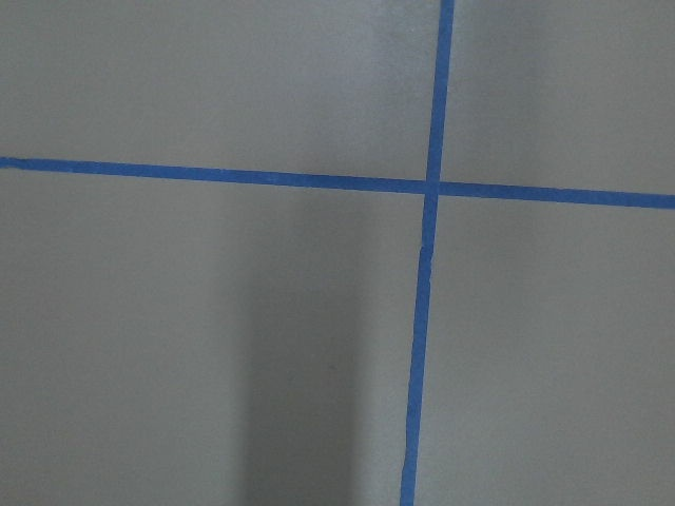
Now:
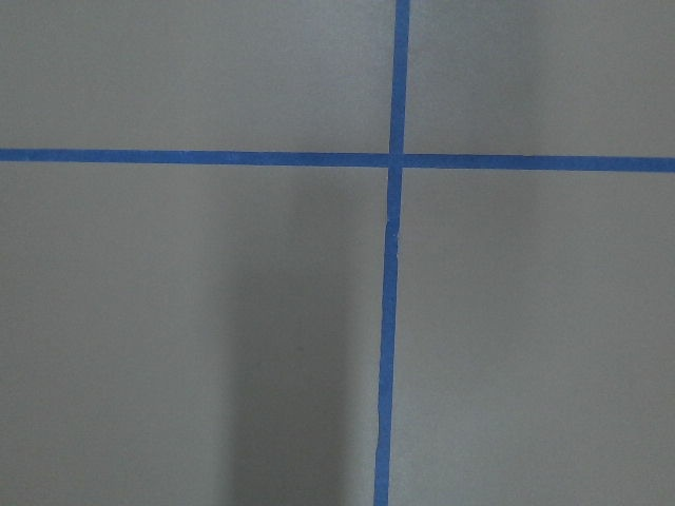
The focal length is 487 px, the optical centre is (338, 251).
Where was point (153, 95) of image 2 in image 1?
[196, 113]
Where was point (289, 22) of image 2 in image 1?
[332, 49]
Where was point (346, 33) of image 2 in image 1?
[388, 62]
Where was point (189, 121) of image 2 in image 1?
[230, 141]
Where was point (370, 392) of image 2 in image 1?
[399, 413]
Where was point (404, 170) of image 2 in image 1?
[440, 197]
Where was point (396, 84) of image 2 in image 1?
[434, 114]
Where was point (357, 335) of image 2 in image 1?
[387, 357]
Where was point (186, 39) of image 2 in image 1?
[230, 61]
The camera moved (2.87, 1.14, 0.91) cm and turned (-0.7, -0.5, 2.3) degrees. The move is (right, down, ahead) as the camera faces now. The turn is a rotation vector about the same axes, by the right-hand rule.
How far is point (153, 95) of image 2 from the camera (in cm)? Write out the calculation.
Match in image 1: (196, 113)
Lens distortion: small
With the camera's turn undone = (196, 113) rotated by (0.7, 0.5, -2.3) degrees = (195, 113)
Disparity in x = 195 - 153 = 42 px
Pixels from centre = 195 - 338 = -143 px
Depth = (focal length * move right - pixels from centre * move ahead) / disparity = (487 * 2.87 - (-143) * 0.91) / 42 = (1397.69 - (-130.13)) / 42 = 1527.82 / 42 = 36.4 cm
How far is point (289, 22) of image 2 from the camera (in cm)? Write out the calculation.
Match in image 1: (332, 49)
Lens distortion: small
With the camera's turn undone = (332, 49) rotated by (0.7, 0.5, -2.3) degrees = (328, 42)
Disparity in x = 328 - 289 = 39 px
Pixels from centre = 328 - 338 = -10 px
Depth = (focal length * move right - pixels from centre * move ahead) / disparity = (487 * 2.87 - (-10) * 0.91) / 39 = (1397.69 - (-9.1)) / 39 = 1406.79 / 39 = 36.1 cm
